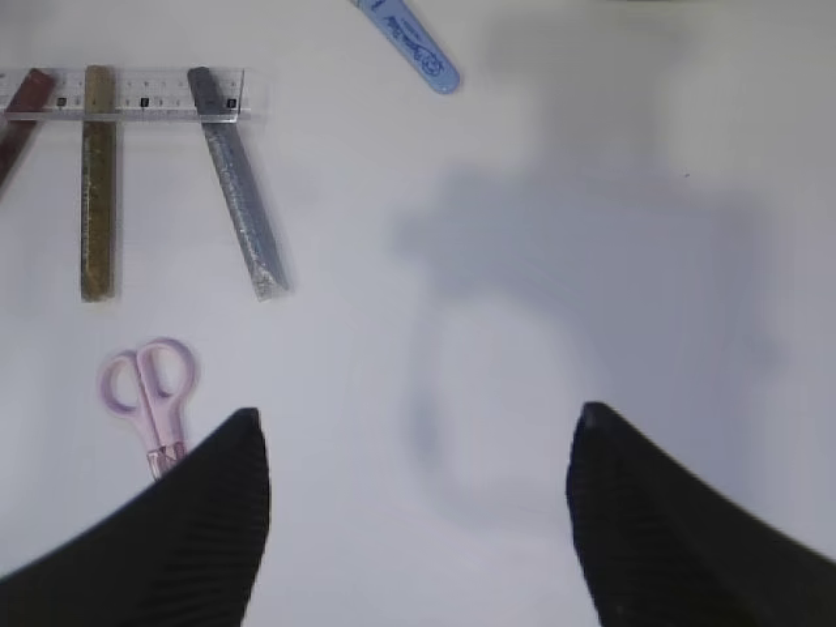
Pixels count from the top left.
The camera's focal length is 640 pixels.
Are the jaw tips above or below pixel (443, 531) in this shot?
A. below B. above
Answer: B. above
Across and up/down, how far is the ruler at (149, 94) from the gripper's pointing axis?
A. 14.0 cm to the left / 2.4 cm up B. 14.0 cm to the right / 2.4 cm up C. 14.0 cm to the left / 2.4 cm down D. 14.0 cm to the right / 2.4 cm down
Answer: A. 14.0 cm to the left / 2.4 cm up
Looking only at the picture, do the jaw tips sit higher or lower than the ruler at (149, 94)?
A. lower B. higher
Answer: A. lower
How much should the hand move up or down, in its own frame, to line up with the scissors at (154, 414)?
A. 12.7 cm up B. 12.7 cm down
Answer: B. 12.7 cm down
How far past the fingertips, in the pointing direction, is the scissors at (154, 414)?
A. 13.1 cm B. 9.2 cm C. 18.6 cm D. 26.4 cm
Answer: C. 18.6 cm
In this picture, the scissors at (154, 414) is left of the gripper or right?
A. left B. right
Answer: A. left
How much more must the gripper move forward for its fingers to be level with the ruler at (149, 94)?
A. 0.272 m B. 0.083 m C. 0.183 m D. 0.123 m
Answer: A. 0.272 m
